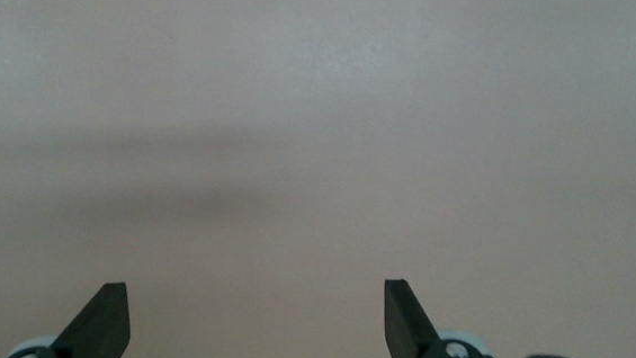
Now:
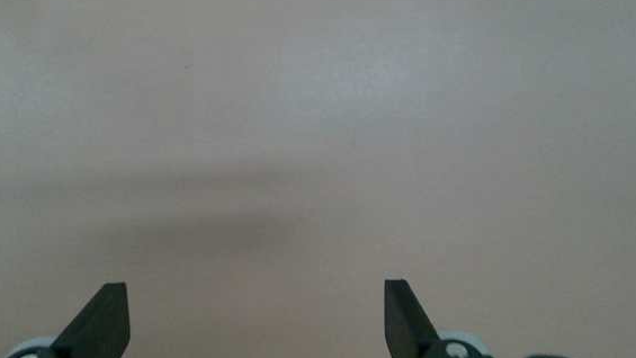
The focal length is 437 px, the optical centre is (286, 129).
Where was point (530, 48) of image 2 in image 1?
[515, 40]
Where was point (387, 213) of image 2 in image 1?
[366, 195]
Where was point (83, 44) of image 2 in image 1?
[60, 6]
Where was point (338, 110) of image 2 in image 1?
[323, 91]
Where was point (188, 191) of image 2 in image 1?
[167, 166]
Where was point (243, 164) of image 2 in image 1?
[225, 141]
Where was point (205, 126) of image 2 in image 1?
[187, 100]
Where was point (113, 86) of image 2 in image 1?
[91, 52]
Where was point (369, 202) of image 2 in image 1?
[349, 183]
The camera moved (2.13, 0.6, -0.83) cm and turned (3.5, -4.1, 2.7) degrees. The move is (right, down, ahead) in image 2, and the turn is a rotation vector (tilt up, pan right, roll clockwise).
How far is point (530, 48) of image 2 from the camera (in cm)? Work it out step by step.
Match in image 1: (515, 40)
Lens distortion: small
With the camera's turn undone = (515, 40) rotated by (-3.5, 4.1, -2.7) degrees = (549, 53)
Disparity in x = 549 - 530 = 19 px
Pixels from centre = 549 - 286 = 263 px
Depth = (focal length * move right - pixels from centre * move ahead) / disparity = (437 * 2.13 - 263 * (-0.83)) / 19 = (930.81 - (-218.29)) / 19 = 1149.1 / 19 = 60.5 cm
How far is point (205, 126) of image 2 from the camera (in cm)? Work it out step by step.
Match in image 1: (187, 100)
Lens distortion: small
With the camera's turn undone = (187, 100) rotated by (-3.5, 4.1, -2.7) degrees = (219, 131)
Disparity in x = 219 - 205 = 14 px
Pixels from centre = 219 - 286 = -67 px
Depth = (focal length * move right - pixels from centre * move ahead) / disparity = (437 * 2.13 - (-67) * (-0.83)) / 14 = (930.81 - 55.61) / 14 = 875.2 / 14 = 62.5 cm
